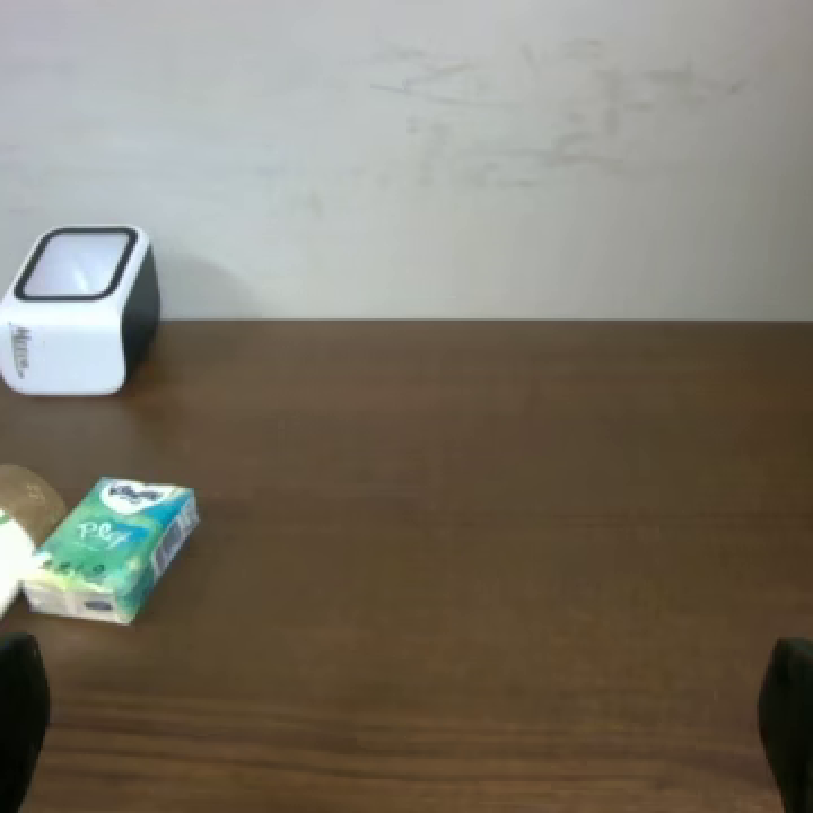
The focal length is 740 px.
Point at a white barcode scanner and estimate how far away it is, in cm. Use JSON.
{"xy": [77, 315], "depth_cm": 49.4}
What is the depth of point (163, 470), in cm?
43.6
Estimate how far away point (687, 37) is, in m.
0.515
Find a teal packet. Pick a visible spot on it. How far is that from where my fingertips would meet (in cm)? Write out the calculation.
Where the fingertips would meet: at (398, 672), depth ≈ 9.5 cm
Teal packet: at (102, 561), depth ≈ 32.4 cm
Forward = object depth - fingertip depth = 32.4 - 9.5 = 22.9 cm
Right of the fingertips ≈ -13.1 cm
Down from the fingertips ≈ 3.5 cm
Total distance = sqrt(forward^2 + right^2 + down^2) = sqrt(22.9^2 + (-13.1)^2 + 3.5^2) = 26.6 cm
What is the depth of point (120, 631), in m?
0.324
